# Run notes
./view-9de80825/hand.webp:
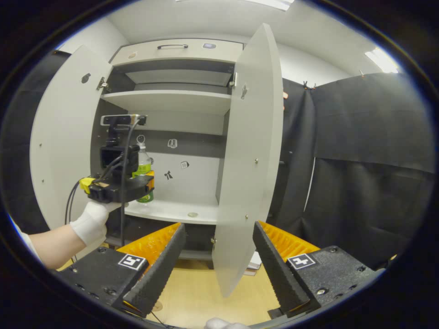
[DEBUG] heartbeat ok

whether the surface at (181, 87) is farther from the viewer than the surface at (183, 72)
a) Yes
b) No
a
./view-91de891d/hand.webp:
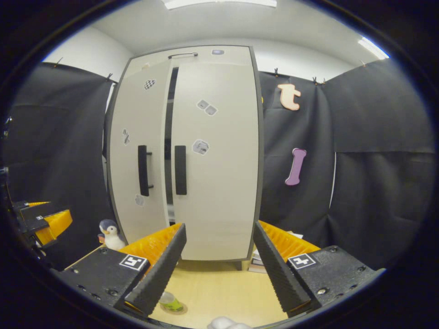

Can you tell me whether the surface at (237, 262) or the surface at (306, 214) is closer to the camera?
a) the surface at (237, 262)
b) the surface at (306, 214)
a
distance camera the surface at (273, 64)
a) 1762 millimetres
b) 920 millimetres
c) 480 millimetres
b
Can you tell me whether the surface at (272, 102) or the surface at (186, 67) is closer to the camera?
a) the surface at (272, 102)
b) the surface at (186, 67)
b
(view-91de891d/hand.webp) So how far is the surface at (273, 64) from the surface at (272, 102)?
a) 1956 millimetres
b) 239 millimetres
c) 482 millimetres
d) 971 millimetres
c
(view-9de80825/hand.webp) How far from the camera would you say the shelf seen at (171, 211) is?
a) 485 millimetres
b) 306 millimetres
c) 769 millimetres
a
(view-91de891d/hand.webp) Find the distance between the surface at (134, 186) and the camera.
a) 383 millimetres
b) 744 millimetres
a
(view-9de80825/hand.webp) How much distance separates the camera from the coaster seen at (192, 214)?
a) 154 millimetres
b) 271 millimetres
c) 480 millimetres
c
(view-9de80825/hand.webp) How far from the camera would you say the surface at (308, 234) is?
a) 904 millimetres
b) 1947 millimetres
a
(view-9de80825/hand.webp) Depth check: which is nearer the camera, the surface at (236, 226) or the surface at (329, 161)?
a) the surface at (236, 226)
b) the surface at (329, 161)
a
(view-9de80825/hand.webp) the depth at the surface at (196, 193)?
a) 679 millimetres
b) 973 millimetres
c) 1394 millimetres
a
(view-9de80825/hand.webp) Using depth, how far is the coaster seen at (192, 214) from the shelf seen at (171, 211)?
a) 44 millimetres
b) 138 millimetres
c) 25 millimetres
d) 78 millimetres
d
